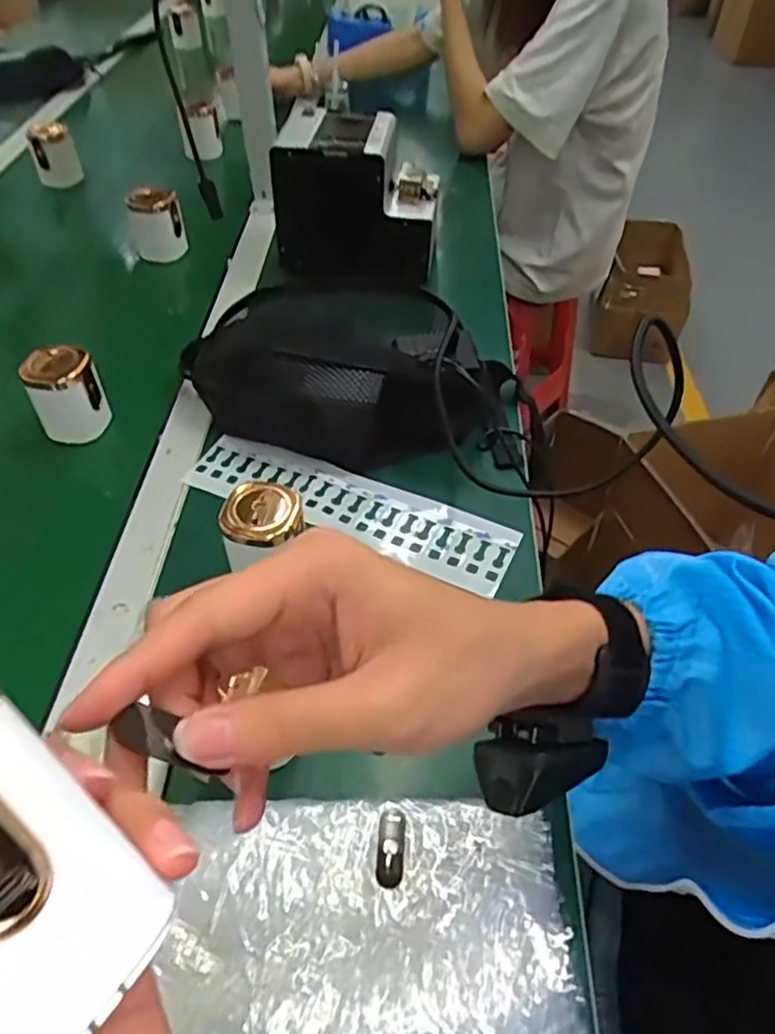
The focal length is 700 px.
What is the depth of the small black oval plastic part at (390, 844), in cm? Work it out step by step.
Edges: (393, 809), (388, 889)
Real span ≈ 4.4 cm
Apparent span = √((393 − 388)² + (889 − 809)²) = 80 px
Distance from the camera = focal length × real span / apparent span = 700 × 4.4 / 80 = 38.5 cm
